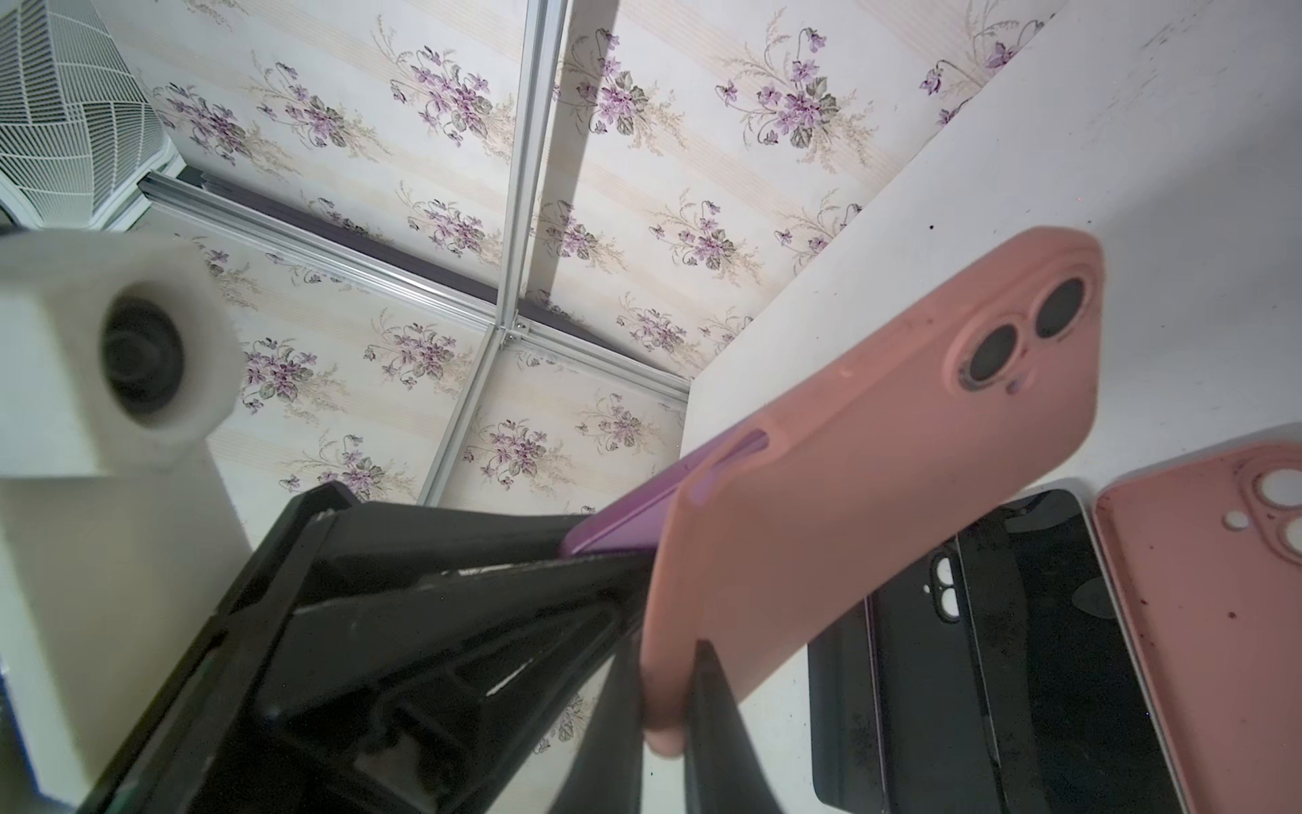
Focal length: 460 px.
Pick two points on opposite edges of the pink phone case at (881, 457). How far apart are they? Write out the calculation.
Physical span ≈ 12.6 cm
Opposite edges: (643, 638), (1101, 290)
Span in pixels = sqrt((1101 - 643)^2 + (638 - 290)^2) = 575 px
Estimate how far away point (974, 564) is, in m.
0.27
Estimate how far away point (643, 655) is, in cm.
8.2
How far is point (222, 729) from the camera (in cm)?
7.7
